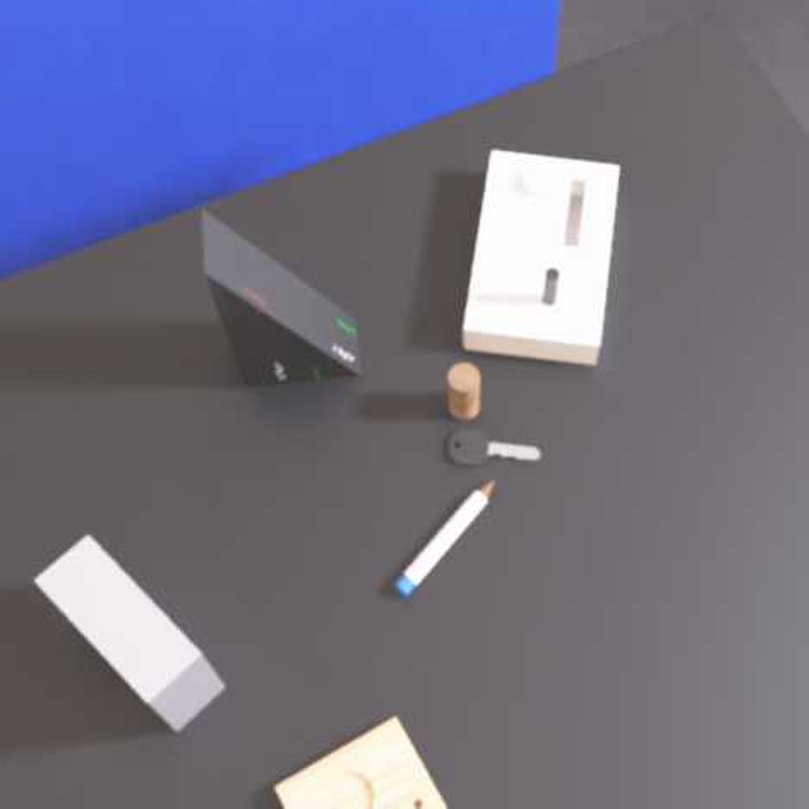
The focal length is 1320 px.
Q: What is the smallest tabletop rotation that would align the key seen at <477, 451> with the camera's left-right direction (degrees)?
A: 8
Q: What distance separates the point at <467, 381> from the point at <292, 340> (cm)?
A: 10.9
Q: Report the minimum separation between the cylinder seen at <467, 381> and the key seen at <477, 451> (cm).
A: 0.8
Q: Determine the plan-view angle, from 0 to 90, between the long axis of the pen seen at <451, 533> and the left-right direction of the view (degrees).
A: 50
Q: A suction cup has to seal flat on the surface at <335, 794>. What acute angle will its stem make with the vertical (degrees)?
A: 0
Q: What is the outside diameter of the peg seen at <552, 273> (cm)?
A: 1.0
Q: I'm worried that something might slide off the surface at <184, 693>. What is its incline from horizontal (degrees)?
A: 90
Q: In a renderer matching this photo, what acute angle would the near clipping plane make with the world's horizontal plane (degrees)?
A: 25
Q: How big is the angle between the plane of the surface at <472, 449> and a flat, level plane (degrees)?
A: 0
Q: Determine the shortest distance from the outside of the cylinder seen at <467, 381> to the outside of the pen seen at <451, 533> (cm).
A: 4.7
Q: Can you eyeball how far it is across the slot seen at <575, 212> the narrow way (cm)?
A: 1.1
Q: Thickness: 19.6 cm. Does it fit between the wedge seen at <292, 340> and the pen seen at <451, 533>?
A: no
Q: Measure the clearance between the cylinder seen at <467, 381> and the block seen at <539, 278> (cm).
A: 3.1
